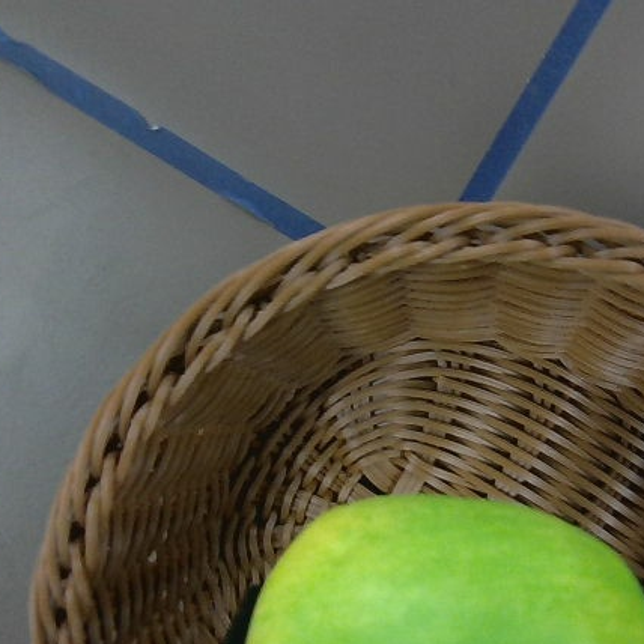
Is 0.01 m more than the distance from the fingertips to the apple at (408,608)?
no
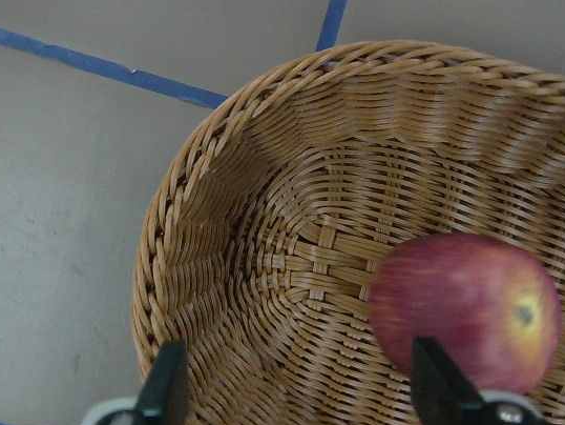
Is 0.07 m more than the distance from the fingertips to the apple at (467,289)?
no
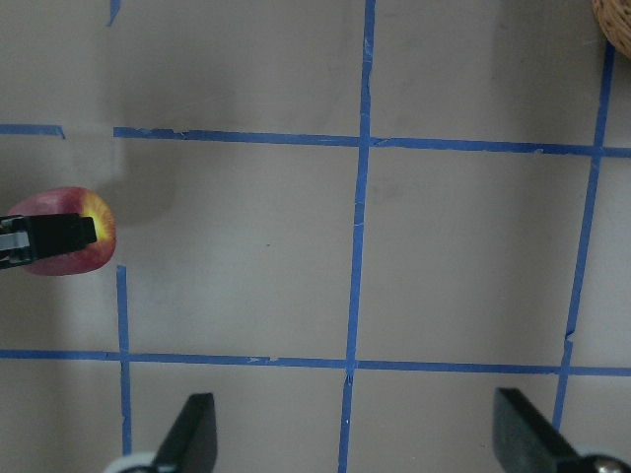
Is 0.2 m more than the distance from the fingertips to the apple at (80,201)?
no
